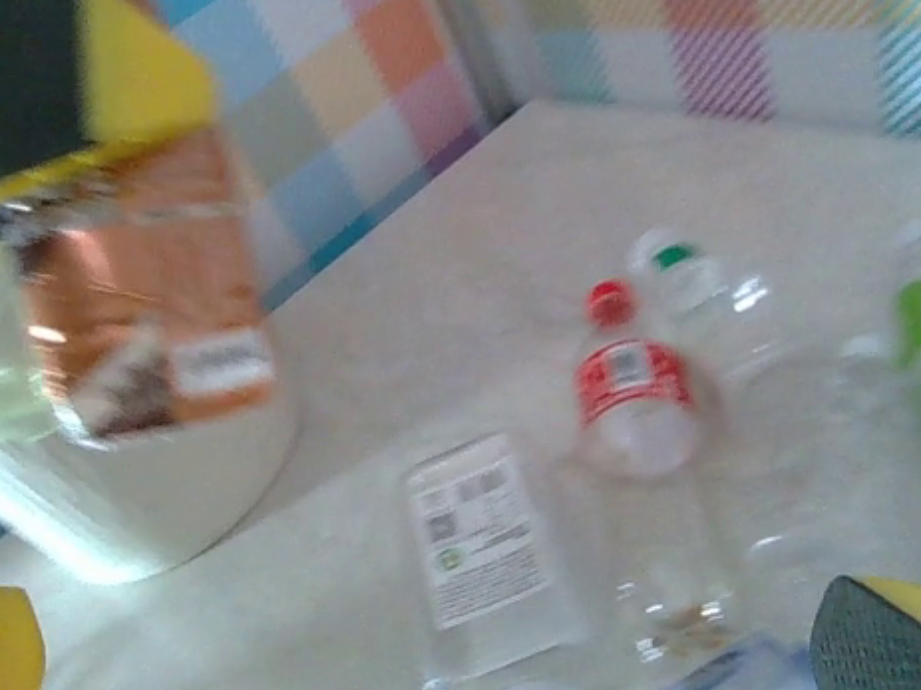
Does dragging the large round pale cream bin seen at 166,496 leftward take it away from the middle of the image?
yes
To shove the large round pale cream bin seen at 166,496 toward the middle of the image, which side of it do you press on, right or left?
left
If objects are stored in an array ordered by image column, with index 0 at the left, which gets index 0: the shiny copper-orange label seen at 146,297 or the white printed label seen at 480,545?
the shiny copper-orange label
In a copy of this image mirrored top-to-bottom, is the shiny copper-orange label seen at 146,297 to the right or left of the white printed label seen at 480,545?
left
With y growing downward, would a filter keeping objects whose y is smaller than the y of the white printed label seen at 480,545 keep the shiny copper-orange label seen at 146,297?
yes
